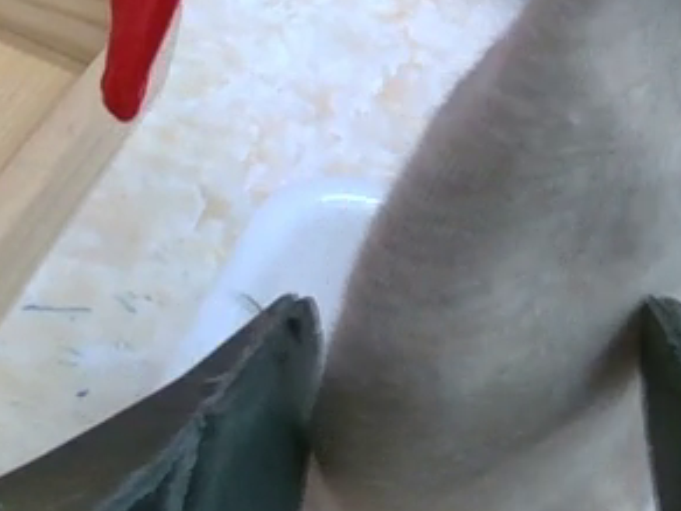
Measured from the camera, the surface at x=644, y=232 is 12.1 cm away.
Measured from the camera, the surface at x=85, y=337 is 40.2 cm away.
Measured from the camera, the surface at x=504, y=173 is 10.9 cm away.
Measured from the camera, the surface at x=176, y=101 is 50.1 cm away.
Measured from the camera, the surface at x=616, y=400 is 14.3 cm away.
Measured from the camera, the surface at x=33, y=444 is 36.9 cm away.
